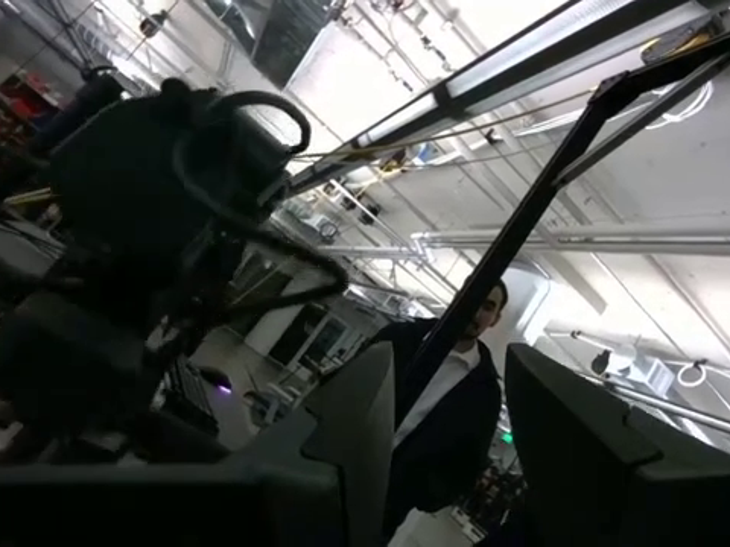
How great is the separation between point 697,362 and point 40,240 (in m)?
4.733

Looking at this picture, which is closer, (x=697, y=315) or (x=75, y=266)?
(x=75, y=266)

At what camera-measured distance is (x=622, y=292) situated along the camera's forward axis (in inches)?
163.06

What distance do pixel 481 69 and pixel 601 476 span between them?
205.1 centimetres

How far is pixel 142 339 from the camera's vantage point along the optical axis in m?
0.258

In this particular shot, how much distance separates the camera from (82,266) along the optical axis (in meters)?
0.260

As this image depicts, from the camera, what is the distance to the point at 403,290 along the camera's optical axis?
591.3 centimetres

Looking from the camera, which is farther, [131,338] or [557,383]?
[131,338]

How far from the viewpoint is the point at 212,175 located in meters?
0.237

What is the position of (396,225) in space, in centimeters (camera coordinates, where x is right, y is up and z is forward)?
(38.6, 57.2, 590.4)

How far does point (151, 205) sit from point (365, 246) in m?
5.736

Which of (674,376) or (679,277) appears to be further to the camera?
(674,376)

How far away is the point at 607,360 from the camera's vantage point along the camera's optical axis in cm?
475.1

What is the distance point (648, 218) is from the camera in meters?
3.094

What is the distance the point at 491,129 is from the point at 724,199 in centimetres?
151.4

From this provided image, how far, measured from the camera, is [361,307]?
5.579 m

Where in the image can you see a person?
(447, 403)

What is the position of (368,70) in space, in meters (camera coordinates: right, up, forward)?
(0.036, 1.506, 3.674)
